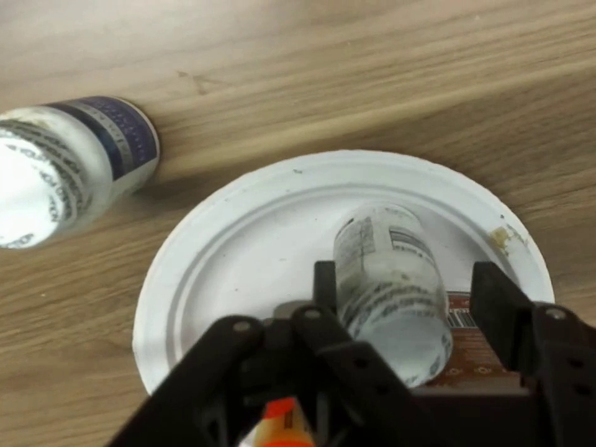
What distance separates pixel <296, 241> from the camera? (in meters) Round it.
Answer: I'd say 0.24 m.
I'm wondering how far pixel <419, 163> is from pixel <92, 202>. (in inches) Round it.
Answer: Straight line: 5 in.
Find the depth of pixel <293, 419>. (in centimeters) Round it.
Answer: The depth is 24 cm.
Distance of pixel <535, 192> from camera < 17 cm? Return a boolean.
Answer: False
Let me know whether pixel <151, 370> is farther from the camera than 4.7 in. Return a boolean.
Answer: True
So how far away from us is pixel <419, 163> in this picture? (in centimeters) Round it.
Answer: Pixel <419, 163> sits about 20 cm away.
